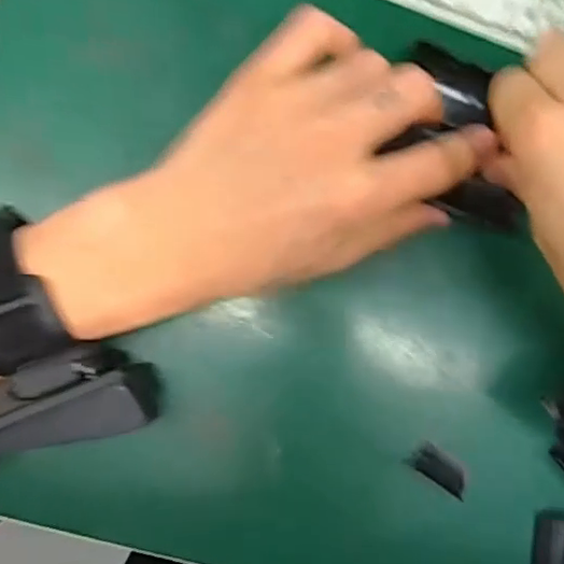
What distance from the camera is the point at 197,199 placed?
259 mm

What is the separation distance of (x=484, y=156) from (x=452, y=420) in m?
0.145

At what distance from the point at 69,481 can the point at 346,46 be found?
24.3cm

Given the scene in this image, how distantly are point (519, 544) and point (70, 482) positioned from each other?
0.237 m

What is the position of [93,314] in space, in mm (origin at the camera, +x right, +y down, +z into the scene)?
(-74, 16, 268)

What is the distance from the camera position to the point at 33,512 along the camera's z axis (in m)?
0.323

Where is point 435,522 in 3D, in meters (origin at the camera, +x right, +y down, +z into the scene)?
(0.087, 0.138, 0.342)

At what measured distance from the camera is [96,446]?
1.087 ft

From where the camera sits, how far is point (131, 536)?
0.328 metres

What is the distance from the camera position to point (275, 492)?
0.358m

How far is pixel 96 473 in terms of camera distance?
32.9cm

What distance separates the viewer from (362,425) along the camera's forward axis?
0.364 m

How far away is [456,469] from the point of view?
0.318 m

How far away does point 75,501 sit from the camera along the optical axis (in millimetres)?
326

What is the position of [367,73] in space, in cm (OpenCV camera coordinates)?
(3.6, -8.0, 26.3)

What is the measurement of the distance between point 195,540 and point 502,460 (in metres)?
0.173

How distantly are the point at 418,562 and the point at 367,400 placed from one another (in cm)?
9.6
